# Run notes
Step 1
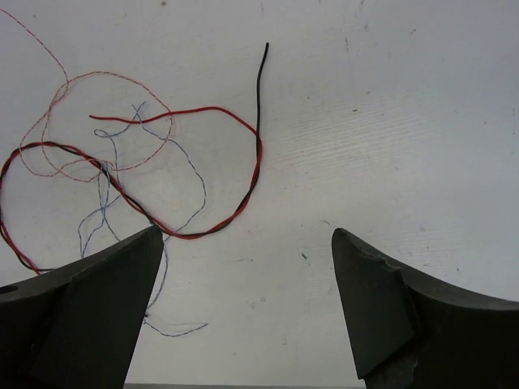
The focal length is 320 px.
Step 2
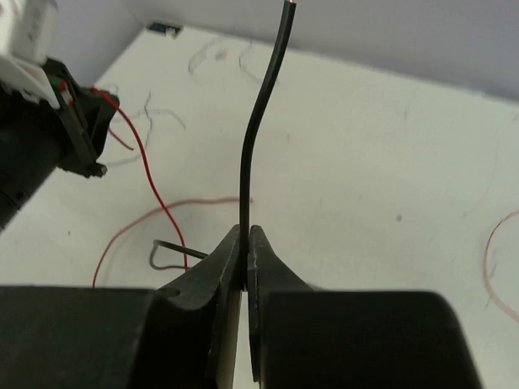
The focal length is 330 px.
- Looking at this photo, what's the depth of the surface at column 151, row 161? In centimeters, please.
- 61.6 cm
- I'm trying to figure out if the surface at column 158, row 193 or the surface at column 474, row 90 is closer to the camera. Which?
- the surface at column 474, row 90
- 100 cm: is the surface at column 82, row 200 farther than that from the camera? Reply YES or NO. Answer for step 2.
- NO
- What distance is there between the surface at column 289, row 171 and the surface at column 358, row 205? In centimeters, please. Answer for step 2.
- 12.0 cm
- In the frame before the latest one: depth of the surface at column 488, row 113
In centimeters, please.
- 29.6 cm
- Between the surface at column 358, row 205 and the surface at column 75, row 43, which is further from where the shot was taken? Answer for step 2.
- the surface at column 75, row 43
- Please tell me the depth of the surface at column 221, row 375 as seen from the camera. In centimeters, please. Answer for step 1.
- 39.7 cm
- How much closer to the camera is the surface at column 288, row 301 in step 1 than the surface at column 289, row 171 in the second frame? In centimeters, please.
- 15.2 cm
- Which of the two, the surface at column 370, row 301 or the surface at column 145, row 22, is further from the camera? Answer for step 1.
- the surface at column 145, row 22
